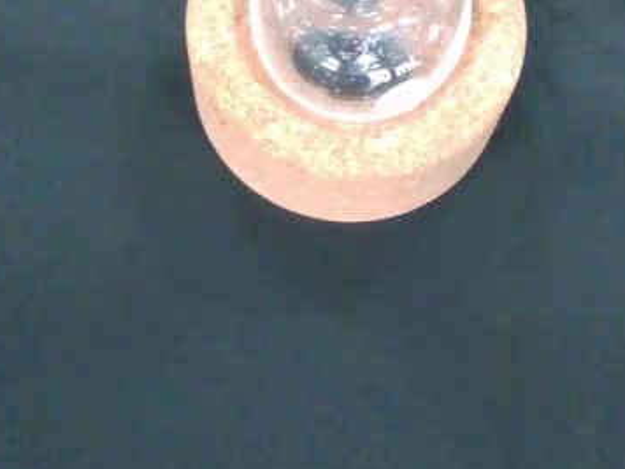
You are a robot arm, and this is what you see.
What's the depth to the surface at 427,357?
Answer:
10.1 inches.
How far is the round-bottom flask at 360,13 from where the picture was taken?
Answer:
9.1 inches.
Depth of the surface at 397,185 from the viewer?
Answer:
9.7 inches.
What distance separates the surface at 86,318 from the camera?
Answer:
10.0 inches.
